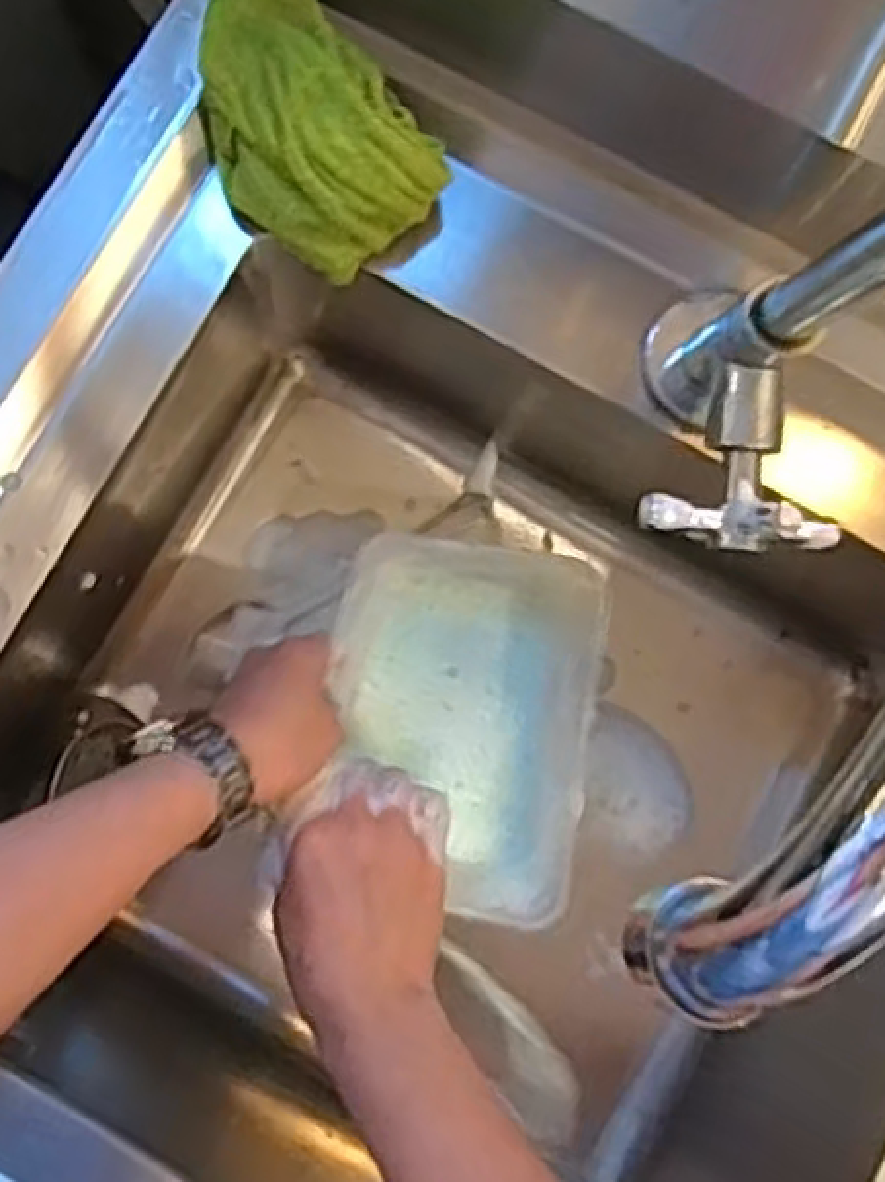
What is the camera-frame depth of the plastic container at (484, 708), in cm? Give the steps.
Edges: (466, 544), (469, 920)
Real size across the line of sight ≈ 18.4 cm
Size in the image = √((469 − 466)² + (920 − 544)²) = 376 px
Focal length ≈ 1180 px
Depth = focal length × real size ÷ size in the image = 1180 × 18.4 ÷ 376 = 57.7 cm
